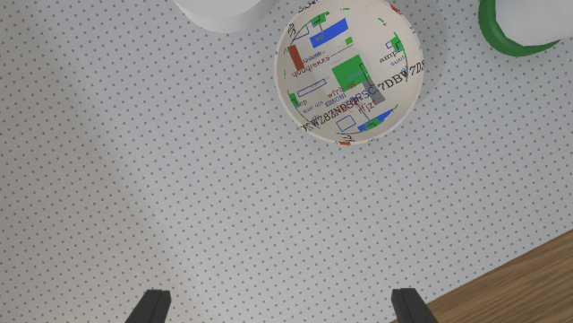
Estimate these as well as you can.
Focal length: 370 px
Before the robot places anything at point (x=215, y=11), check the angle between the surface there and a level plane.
0 degrees
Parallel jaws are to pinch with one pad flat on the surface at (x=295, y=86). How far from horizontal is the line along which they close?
49 degrees
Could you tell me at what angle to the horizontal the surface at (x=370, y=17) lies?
47 degrees
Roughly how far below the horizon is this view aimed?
86 degrees
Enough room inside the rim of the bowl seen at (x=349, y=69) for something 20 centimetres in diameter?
no
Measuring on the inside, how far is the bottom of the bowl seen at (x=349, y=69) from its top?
4 centimetres
